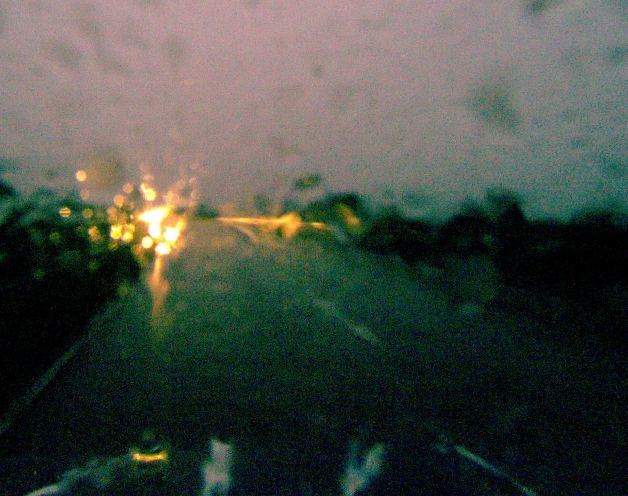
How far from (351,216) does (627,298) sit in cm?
4421

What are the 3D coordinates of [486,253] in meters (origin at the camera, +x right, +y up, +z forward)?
(3.50, -0.08, 10.70)

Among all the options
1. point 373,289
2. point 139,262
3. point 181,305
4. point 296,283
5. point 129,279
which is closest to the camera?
point 181,305

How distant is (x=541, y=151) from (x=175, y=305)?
6.52m

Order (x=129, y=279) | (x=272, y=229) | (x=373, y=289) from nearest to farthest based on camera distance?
1. (x=373, y=289)
2. (x=129, y=279)
3. (x=272, y=229)

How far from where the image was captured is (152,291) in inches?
368

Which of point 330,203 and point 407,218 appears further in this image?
point 407,218

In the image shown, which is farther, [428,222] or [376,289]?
[428,222]

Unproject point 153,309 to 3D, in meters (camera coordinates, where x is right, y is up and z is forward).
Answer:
(-2.73, -1.06, 7.51)

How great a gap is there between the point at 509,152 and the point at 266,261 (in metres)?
11.6

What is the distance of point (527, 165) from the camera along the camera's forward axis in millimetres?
2674

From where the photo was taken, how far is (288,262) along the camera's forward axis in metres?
13.8

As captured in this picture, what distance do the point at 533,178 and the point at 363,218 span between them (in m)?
67.5

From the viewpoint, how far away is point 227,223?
47355mm

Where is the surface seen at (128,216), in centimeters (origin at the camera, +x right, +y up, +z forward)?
(-2561, 416, 5979)

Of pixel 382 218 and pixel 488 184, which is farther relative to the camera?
pixel 382 218

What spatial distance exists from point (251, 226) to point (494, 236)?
48.5 metres

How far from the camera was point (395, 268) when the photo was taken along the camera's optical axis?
40.1 feet

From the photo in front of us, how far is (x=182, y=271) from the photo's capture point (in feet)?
39.9

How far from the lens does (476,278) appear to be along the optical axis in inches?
436

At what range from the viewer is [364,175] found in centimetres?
301

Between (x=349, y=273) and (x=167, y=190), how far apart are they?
28.7ft

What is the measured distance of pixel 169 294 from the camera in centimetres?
882
